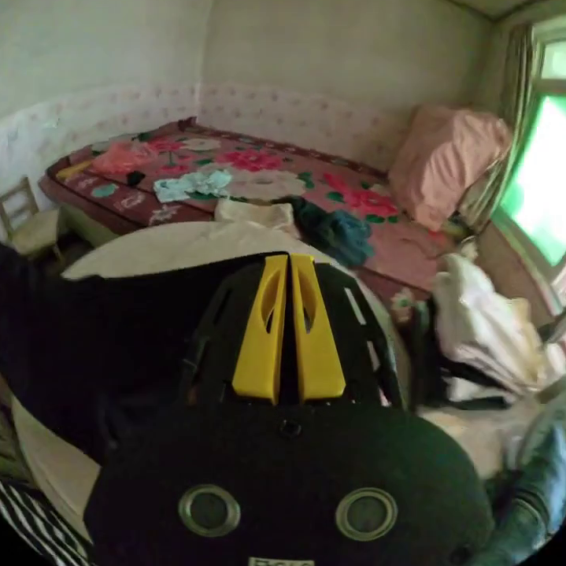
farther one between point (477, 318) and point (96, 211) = point (96, 211)
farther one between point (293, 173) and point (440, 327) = point (293, 173)
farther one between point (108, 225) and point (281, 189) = point (281, 189)
